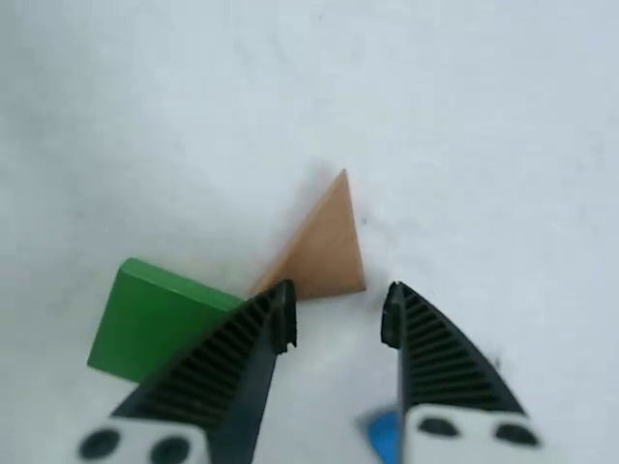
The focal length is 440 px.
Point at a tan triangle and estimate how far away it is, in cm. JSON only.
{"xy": [321, 258], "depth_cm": 13.7}
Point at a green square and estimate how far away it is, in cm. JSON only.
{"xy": [158, 309], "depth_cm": 13.2}
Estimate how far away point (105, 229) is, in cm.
14.1
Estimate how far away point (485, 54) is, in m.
0.119
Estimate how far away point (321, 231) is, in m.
0.134
